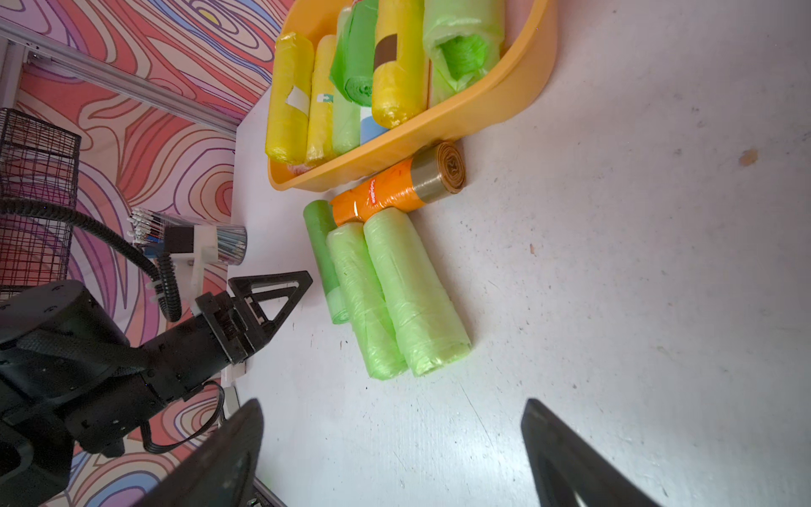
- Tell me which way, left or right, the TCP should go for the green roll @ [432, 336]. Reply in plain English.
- To bring the tool in line with the green roll @ [432, 336], nudge it right.
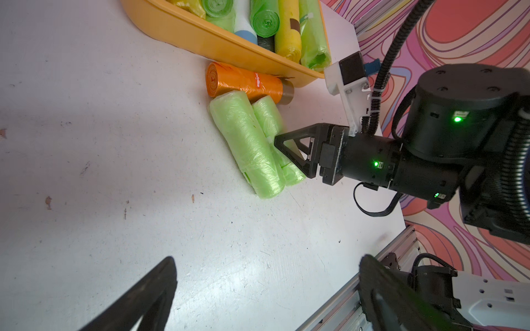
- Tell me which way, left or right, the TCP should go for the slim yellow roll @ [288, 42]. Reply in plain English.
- To bring the tool in line with the slim yellow roll @ [288, 42], nudge it right.
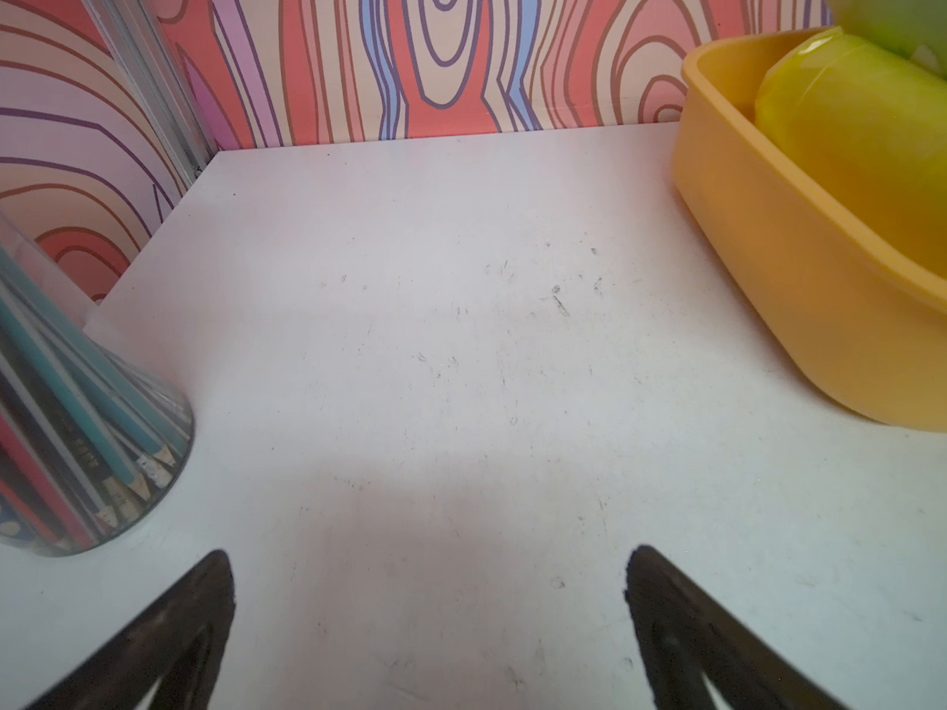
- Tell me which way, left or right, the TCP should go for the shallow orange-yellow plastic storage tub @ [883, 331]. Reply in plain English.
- To bring the tool in line with the shallow orange-yellow plastic storage tub @ [883, 331], nudge it right.
